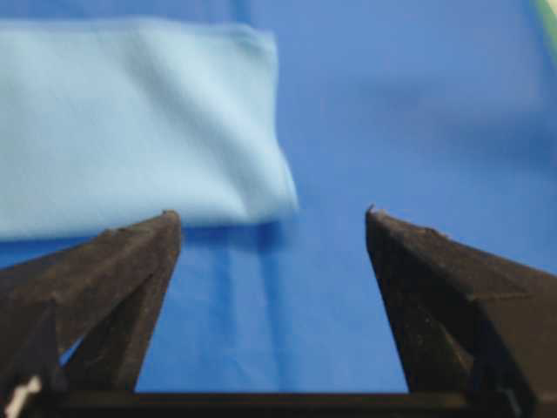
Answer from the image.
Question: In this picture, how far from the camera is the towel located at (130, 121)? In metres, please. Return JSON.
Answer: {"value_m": 0.348}

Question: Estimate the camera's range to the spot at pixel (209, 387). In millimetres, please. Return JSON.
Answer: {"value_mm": 314}

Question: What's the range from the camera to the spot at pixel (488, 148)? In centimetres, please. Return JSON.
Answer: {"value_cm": 40.0}

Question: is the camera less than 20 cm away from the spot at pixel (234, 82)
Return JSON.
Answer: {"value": false}

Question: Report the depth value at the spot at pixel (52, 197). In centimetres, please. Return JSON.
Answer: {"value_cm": 32.5}

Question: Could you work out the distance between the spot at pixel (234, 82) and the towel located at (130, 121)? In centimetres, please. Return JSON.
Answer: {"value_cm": 7.6}

